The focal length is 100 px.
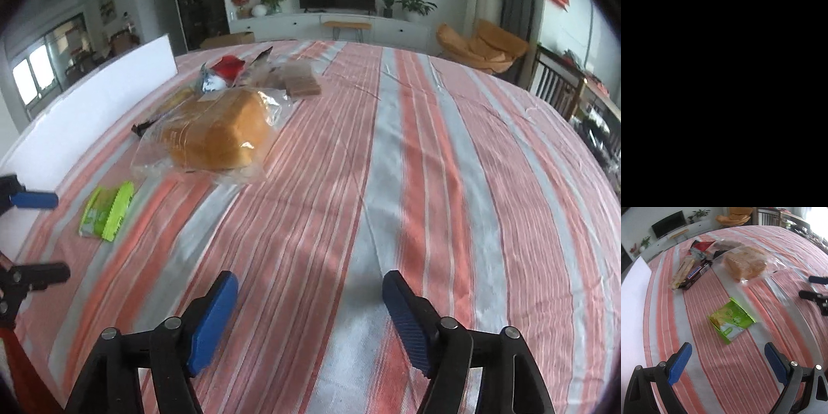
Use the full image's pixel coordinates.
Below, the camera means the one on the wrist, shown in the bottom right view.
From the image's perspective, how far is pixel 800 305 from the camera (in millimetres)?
153

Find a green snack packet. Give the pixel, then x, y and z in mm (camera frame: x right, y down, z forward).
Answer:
[731, 319], at (11, 14, 150)

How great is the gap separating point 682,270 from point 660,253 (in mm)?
2488

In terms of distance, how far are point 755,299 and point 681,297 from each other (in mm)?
162

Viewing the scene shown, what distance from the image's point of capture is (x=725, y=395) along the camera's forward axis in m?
0.102

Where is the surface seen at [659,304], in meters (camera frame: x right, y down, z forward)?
(-0.170, -0.019, 0.217)

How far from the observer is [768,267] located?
0.702 ft

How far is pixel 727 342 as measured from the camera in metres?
0.143

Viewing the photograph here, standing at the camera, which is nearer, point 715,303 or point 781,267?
point 715,303

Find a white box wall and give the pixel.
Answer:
(626, 309)

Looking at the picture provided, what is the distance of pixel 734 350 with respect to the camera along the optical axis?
0.446 ft

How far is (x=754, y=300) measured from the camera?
0.172 m

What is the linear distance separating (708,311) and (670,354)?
0.357ft

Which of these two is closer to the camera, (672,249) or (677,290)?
(677,290)

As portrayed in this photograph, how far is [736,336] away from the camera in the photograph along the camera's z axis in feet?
0.472

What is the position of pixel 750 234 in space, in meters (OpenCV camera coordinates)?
(0.120, -0.365, 0.354)

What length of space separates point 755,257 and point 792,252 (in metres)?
0.238

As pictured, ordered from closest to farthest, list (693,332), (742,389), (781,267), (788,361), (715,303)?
(788,361)
(742,389)
(693,332)
(715,303)
(781,267)

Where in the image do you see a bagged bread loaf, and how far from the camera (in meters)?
(744, 265), 0.156 meters

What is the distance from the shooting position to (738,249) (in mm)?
193
